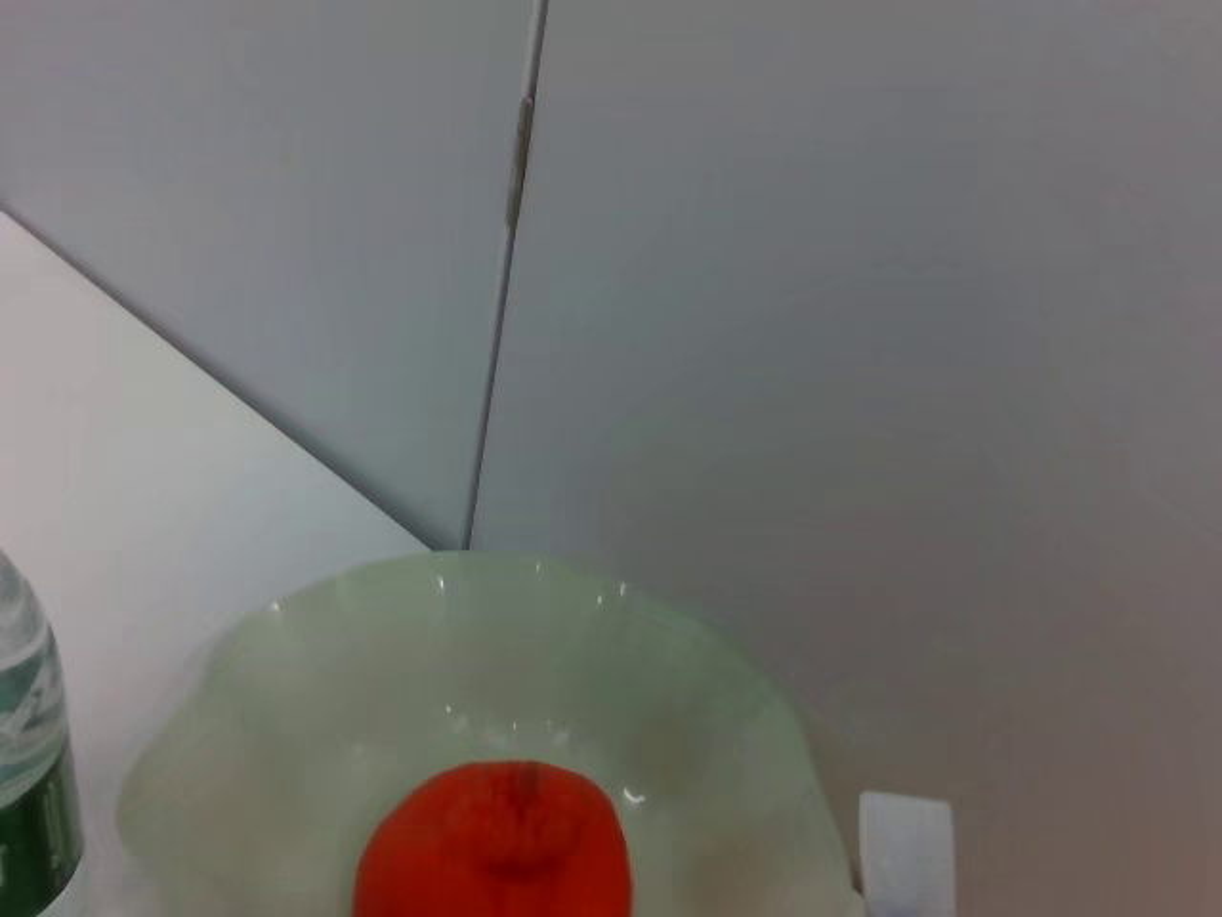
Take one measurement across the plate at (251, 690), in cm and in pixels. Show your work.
Physical size ≈ 20.8 cm
Edges: (159, 734), (802, 734)
Size in the image = 802 - 159 = 643 px
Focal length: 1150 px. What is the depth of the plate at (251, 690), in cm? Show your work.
Distance from the camera = focal length · physical size / size in the image = 1150 · 20.8 / 643 = 37.2 cm
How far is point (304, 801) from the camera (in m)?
0.395
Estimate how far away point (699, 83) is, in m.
0.351
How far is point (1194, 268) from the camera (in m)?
0.283
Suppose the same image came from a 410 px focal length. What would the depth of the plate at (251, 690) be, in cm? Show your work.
Distance from the camera = focal length · physical size / size in the image = 410 · 20.8 / 643 = 13.3 cm
